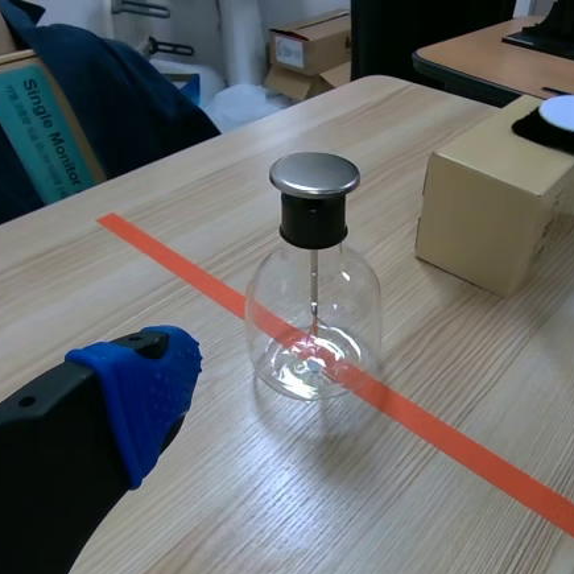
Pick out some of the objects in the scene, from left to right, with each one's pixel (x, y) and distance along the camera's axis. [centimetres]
1. brown cardboard box: [298, 87]; 230.1 cm
2. clear glass bottle: [313, 317]; 32.3 cm
3. brown cardboard box: [313, 46]; 215.2 cm

